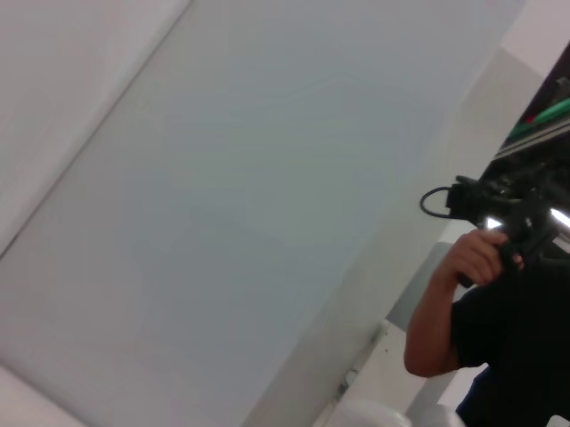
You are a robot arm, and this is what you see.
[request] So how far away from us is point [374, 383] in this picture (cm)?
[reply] 143.0
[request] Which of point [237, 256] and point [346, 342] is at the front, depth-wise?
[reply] point [237, 256]
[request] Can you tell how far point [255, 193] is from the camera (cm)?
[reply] 69.4
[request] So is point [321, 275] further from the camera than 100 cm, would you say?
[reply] no
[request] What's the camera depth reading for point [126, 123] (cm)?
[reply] 69.4
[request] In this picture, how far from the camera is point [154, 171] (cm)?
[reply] 69.4
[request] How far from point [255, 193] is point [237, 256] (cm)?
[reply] 8.4
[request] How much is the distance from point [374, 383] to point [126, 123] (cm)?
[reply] 102.6
